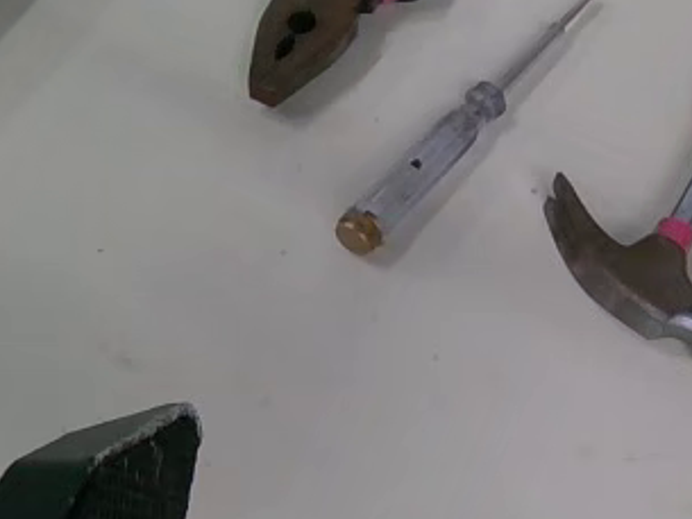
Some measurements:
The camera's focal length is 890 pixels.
Q: Is it more than 13 cm from the camera to the hammer seen at column 654, row 277? Write 1 for yes and 0 for no.
A: 1
Q: Kindly provide the distance between the surface at column 636, row 39 and the hammer seen at column 654, row 277. Roughly is fine.
A: ~9 cm
Q: Can you tell how far the surface at column 234, row 404 is from the camera? Roughly is fine.
A: ~23 cm
Q: Out of the surface at column 636, row 39 and the surface at column 411, row 270, which one is the farther away?
A: the surface at column 636, row 39
Q: Tell me the distance from the camera to the surface at column 615, row 141. Roughly is fine.
A: ~27 cm
Q: Please verify whether the lens is less than 50 cm from the surface at column 348, row 352. Write 1 for yes and 0 for no.
A: 1
Q: How far from the camera would you say the surface at column 284, row 239 is? Roughly is fine.
A: ~25 cm
Q: I want to know how far the surface at column 114, row 189 is from the camera. Roughly is fine.
A: ~26 cm
